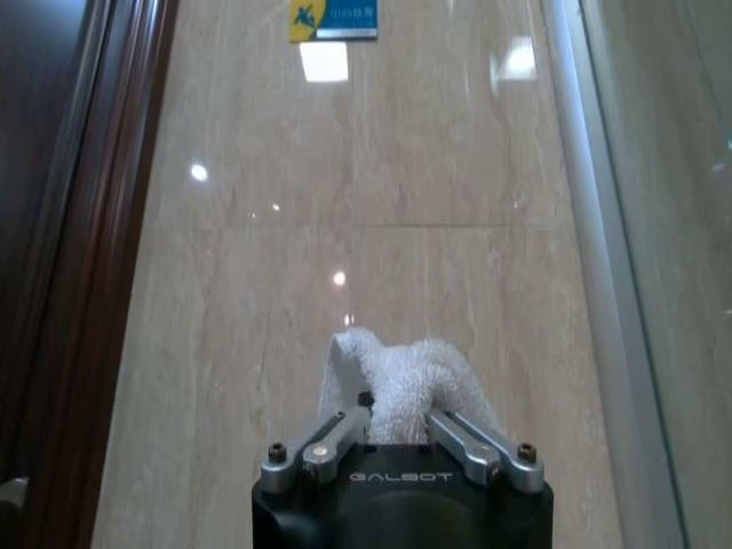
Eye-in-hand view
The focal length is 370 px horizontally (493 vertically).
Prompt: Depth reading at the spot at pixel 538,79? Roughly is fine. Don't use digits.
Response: Four hundred eighty-nine millimetres.

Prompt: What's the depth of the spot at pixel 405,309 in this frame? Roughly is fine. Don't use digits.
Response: Four hundred eight millimetres.

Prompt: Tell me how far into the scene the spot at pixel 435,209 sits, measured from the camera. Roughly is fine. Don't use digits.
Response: Four hundred forty-one millimetres.

